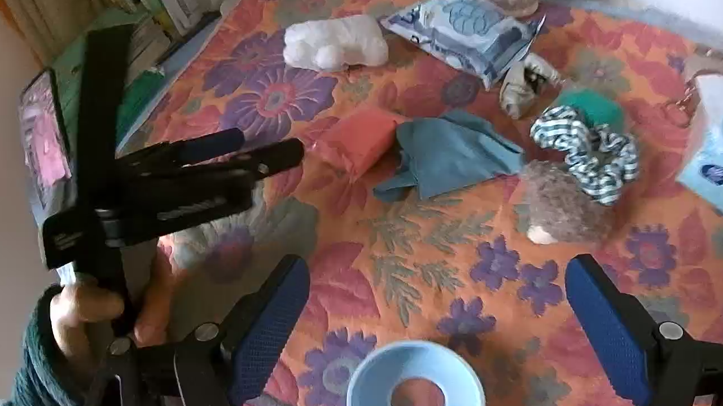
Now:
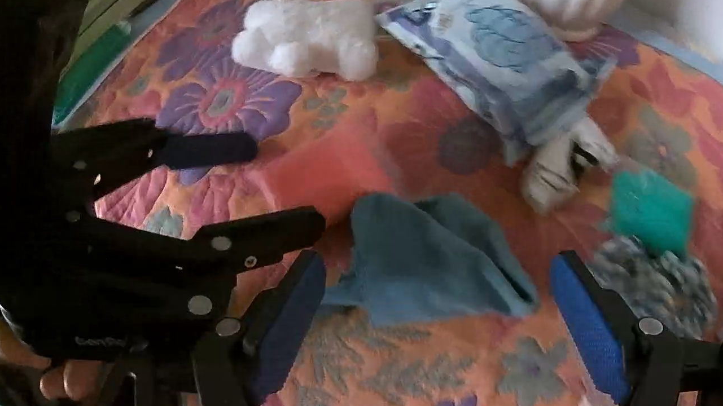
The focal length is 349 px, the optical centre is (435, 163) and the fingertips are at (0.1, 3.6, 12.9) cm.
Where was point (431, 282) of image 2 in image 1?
[455, 156]
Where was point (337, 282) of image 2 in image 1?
[394, 177]
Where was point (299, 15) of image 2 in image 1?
[329, 27]
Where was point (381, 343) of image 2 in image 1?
[429, 212]
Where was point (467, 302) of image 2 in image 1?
[480, 165]
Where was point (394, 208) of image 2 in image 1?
[423, 124]
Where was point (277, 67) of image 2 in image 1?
[322, 64]
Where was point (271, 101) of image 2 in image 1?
[317, 91]
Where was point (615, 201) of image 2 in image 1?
[562, 100]
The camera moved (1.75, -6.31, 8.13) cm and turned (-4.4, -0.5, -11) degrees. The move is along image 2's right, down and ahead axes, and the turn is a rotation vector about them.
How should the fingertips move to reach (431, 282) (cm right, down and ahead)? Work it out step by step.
In image 1: (455, 156)
Lens distortion: small
Without the rotation = (455, 156) rotated by (4.4, 0.5, 11) degrees = (462, 134)
Shift in y = 134 − 282 = -148 px
Pixels from centre = 134 − 163 = -29 px
Depth = (focal length × move down − pixels from centre × move ahead) / shift = (349 × (-6.31) − (-29) × 8.13) / (-148) = (-2202.19 − (-235.77)) / (-148) = -1966.42 / (-148) = 13.3 cm
Right of the camera ≈ -0.1 cm
Down from the camera ≈ 4.7 cm
Offset = (right, down, depth) − fingertips = (-0.1, 4.7, 13.3) − (0.1, 3.6, 12.9) = (-0.2, 1.1, 0.4) cm
Between the fingers? maybe
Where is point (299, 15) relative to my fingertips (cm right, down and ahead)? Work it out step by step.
In image 1: (329, 27)
Lens distortion: too large to triangulate
Depth by eye ≈ 17.8 cm
Right of the camera ≈ -7.8 cm
Down from the camera ≈ -8.6 cm
Offset = (right, down, depth) − fingertips = (-7.8, -8.6, 17.8) − (0.1, 3.6, 12.9) = (-7.9, -12.2, 4.9) cm
Between the fingers? no
